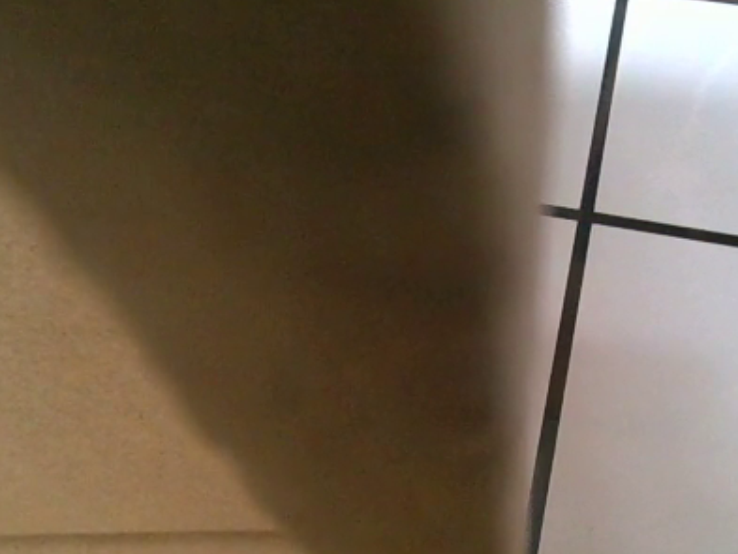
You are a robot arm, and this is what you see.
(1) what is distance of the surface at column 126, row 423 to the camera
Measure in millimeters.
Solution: 164 mm.
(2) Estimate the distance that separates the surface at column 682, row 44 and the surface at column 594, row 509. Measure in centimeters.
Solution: 15.6 cm.
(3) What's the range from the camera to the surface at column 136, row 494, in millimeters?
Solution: 162 mm.
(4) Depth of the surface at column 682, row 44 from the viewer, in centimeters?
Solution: 23.3 cm.
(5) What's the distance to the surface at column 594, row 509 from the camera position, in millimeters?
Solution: 155 mm.
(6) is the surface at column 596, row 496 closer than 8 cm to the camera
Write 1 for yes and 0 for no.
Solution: 0
